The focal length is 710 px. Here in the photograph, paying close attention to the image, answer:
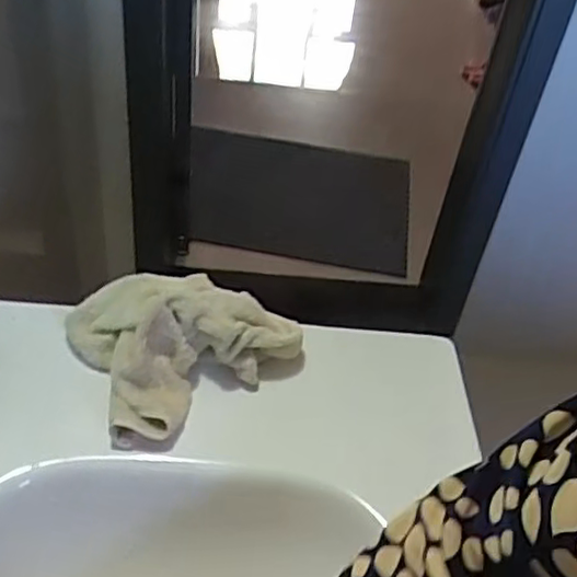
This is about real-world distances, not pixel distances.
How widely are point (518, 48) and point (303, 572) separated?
1146mm

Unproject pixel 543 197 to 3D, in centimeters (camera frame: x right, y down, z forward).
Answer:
(53.7, -19.1, 152.1)

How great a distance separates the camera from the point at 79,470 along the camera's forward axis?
46.4 centimetres

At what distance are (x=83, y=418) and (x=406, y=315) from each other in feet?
4.671

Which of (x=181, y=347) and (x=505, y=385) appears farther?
(x=505, y=385)

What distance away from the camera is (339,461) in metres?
0.581

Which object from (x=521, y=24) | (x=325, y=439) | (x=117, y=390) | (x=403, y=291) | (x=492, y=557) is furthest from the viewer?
(x=403, y=291)

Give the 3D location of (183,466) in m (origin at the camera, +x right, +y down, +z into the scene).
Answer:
(-0.072, 0.123, 0.485)

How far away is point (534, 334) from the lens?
65.09 inches

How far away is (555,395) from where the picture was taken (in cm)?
168.2

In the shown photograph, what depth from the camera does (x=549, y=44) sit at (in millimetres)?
1277

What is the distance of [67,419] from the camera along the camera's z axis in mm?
552

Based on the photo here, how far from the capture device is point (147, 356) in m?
0.508

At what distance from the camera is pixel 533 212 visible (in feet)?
5.012

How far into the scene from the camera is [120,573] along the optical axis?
47.1 cm

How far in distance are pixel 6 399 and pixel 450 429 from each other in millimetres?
361

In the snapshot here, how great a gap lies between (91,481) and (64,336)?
127mm

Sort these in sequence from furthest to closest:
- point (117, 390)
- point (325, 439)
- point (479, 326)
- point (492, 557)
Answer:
point (479, 326) > point (325, 439) > point (117, 390) > point (492, 557)

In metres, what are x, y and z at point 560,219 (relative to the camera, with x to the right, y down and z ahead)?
(0.586, -0.148, 1.559)

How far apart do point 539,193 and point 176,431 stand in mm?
1224

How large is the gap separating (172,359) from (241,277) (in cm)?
138.0

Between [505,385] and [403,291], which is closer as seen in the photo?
[505,385]

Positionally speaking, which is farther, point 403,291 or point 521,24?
point 403,291
